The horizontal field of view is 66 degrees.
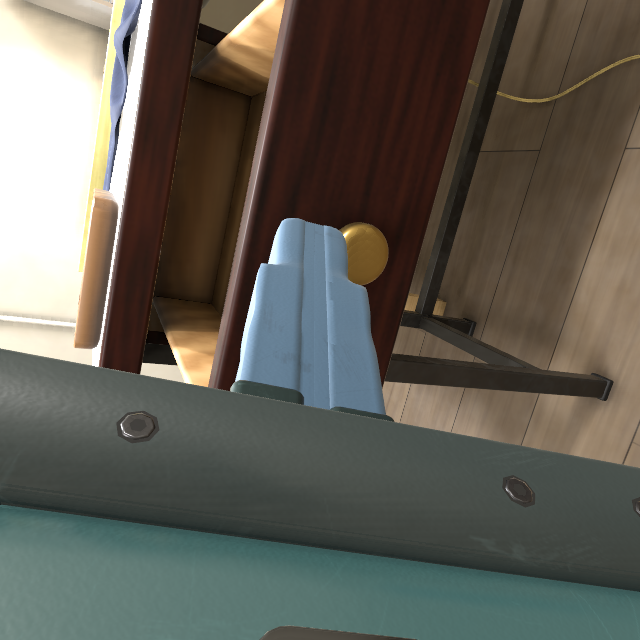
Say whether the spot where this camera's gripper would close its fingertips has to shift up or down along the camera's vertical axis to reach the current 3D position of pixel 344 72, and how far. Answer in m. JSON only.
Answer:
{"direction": "up", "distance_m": 0.078}

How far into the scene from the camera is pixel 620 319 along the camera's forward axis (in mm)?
791

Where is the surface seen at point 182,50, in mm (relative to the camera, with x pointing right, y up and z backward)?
(-98, 191, -348)

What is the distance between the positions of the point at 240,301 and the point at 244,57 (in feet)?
0.792

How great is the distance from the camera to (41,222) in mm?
1120

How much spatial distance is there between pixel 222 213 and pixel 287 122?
33.6 cm

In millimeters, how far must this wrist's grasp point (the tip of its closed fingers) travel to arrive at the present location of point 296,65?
86

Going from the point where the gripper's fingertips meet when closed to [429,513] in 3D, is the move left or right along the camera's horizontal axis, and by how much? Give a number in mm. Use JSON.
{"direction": "right", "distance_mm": 18}

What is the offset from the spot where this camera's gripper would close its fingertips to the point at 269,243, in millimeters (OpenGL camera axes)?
(-17, 11, -54)

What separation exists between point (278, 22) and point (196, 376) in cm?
21.8

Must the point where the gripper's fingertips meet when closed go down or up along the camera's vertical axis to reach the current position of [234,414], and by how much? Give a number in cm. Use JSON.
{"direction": "down", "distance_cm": 3.4}

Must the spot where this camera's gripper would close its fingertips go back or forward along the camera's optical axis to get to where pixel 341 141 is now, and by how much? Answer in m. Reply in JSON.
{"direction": "forward", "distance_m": 0.054}

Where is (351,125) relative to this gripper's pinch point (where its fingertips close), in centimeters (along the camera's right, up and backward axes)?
(1.7, 6.0, -5.4)

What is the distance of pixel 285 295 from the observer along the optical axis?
0.361 feet

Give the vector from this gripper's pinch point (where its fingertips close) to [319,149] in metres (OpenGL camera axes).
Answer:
(0.004, 0.049, -0.051)

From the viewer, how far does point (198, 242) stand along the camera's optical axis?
51.5 centimetres

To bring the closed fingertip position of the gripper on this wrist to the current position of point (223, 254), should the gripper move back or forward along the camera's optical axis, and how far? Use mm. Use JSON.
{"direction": "forward", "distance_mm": 368}

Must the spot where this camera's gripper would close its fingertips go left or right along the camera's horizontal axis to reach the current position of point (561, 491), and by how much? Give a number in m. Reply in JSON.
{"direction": "right", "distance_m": 0.038}

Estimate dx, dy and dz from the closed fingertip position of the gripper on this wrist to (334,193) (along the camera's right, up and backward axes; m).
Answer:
(0.011, 0.033, -0.059)

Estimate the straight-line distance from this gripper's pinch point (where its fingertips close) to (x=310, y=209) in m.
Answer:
0.063
